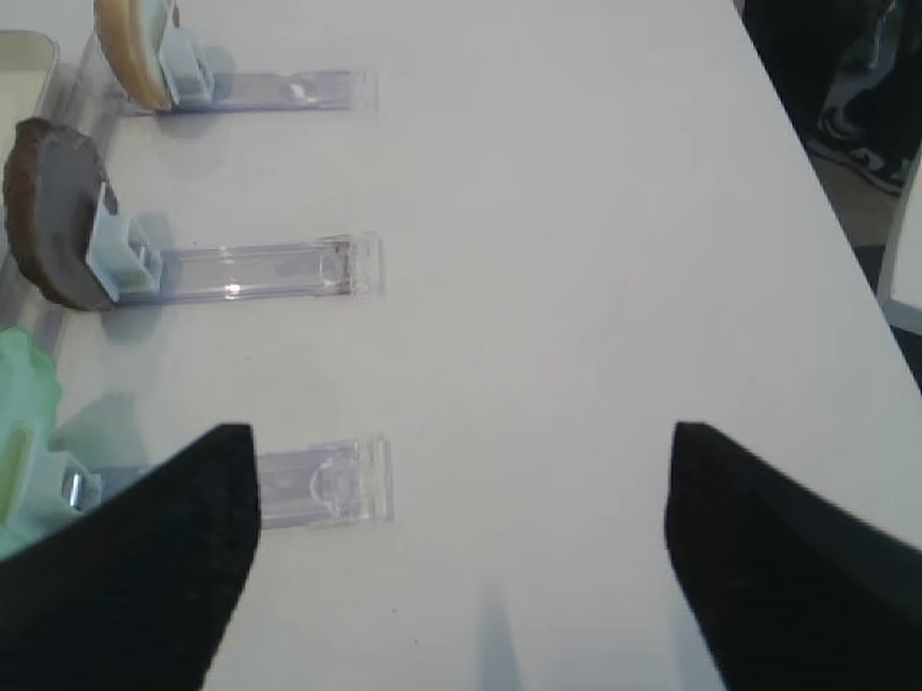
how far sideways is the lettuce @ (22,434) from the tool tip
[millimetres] Just about 176 mm left.
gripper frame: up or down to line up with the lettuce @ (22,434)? Move down.
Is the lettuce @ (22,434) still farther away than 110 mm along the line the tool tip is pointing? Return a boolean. true
